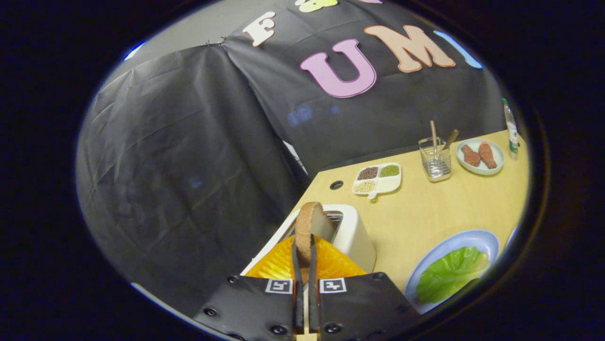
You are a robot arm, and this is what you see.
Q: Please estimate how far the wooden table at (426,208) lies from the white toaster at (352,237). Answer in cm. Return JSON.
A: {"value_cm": 27}
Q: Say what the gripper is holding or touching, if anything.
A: It appears to be holding a brown slice that looks like bread, over the white toaster.
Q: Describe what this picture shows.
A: A fisheye view from a gripper shows a light wooden table with a white toaster, a divided dish of small foods, a glass holding utensils, a plate of reddish-brown food and a blue plate with a green leaf, in front of black cloth with colourful letters on it.
